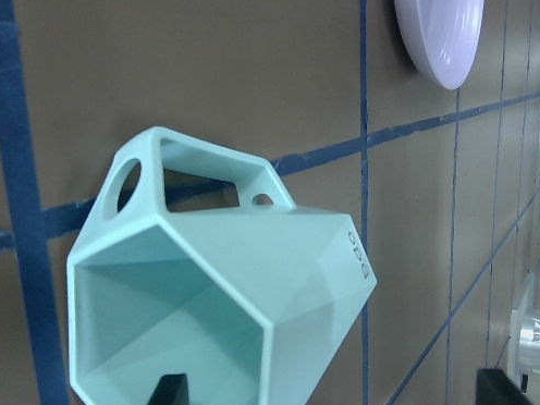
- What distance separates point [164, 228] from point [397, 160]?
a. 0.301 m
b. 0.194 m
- a.
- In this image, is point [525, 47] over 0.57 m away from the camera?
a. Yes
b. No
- a.
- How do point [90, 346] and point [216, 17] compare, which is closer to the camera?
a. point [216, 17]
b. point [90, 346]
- b.
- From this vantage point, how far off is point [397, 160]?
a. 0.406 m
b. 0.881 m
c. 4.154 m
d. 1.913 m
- a.
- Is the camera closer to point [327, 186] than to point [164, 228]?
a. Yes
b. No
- b.
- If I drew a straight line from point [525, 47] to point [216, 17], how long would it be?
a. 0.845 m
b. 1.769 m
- a.
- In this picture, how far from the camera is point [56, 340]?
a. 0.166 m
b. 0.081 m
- a.
